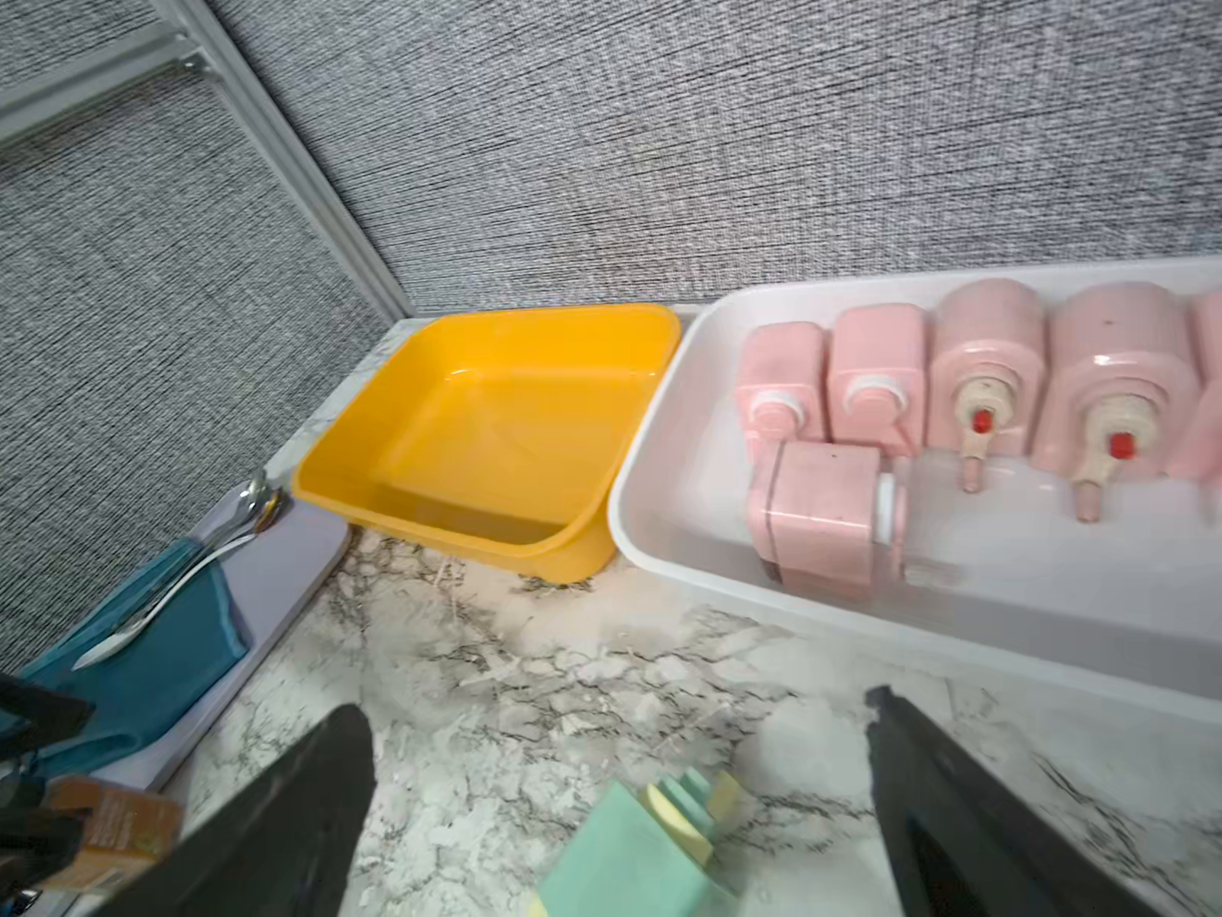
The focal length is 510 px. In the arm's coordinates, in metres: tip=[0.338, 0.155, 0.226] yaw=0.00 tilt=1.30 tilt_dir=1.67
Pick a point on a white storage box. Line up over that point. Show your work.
White storage box: pixel (1194, 597)
Spot straight below the gripper: (782, 915)
Error right in the image ≈ 0.221 m
Error up in the image ≈ 0.102 m
Image right, in the arm's axes = (cos(yaw), sin(yaw)) = (cos(0.00), sin(0.00)) = (1.000, 0.000)
Image up, in the arm's axes = (-sin(yaw), cos(yaw)) = (0.000, 1.000)
Move = error right × image right + error up × image up = 0.221 × (1.000, 0.000) + 0.102 × (0.000, 1.000) = (0.221, 0.102) m
Target = tip + move = (0.338, 0.155) + (0.221, 0.102) = (0.559, 0.257) m
Length of the move = √(0.221² + 0.102²) = 0.243 m
Already lined up (within 0.02 m)? 0.243 ≥ 0.02, so no
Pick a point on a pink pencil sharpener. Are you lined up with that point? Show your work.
Pink pencil sharpener: pixel (990, 371)
Spot straight below the gripper: (782, 915)
Error right in the image ≈ 0.168 m
Error up in the image ≈ 0.196 m
Image right, in the arm's axes = (cos(yaw), sin(yaw)) = (cos(0.00), sin(0.00)) = (1.000, 0.000)
Image up, in the arm's axes = (-sin(yaw), cos(yaw)) = (0.000, 1.000)
Move = error right × image right + error up × image up = 0.168 × (1.000, 0.000) + 0.196 × (0.000, 1.000) = (0.168, 0.196) m
Target = tip + move = (0.338, 0.155) + (0.168, 0.196) = (0.506, 0.351) m
Length of the move = √(0.168² + 0.196²) = 0.258 m
Lined up (within 0.02 m)? 0.258 ≥ 0.02, so no
